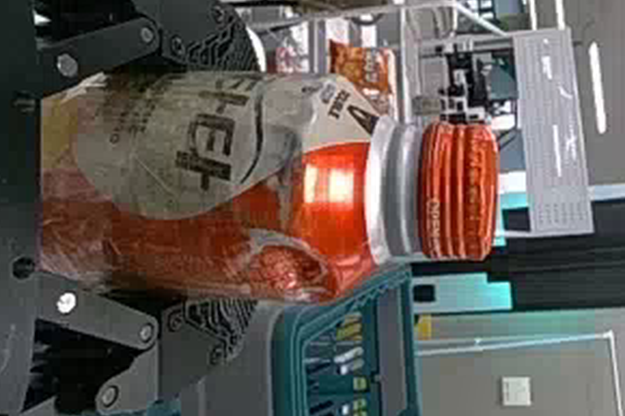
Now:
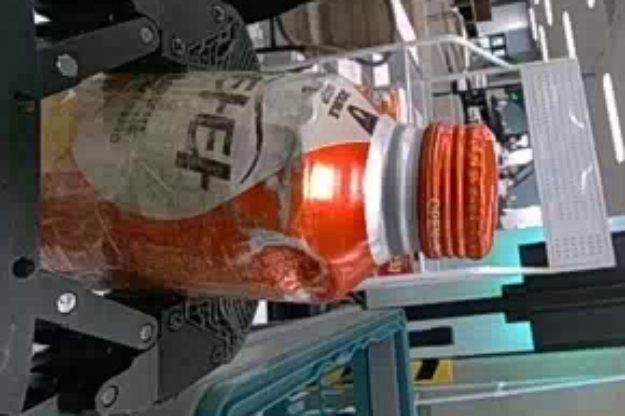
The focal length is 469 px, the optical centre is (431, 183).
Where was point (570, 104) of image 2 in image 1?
[559, 76]
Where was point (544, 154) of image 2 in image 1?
[531, 123]
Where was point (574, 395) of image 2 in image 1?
[546, 352]
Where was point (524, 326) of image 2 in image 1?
[504, 286]
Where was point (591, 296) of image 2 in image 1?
[569, 260]
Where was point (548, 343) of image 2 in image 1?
[525, 303]
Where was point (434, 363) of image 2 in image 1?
[417, 318]
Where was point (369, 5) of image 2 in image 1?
out of view
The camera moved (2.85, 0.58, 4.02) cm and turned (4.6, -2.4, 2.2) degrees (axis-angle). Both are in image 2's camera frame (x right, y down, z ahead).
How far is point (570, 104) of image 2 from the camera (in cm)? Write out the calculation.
Match in image 1: (559, 76)
Lens distortion: small
With the camera's turn undone = (559, 76) rotated by (-4.6, 2.4, -2.2) degrees = (575, 109)
Disparity in x = 575 − 570 = 5 px, too small to triangulate
Estimated depth ≈ 152.0 cm
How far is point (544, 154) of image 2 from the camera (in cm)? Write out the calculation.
Match in image 1: (531, 123)
Lens distortion: small
With the camera's turn undone = (531, 123) rotated by (-4.6, 2.4, -2.2) degrees = (549, 156)
Disparity in x = 549 − 544 = 5 px, too small to triangulate
Estimated depth ≈ 150.1 cm
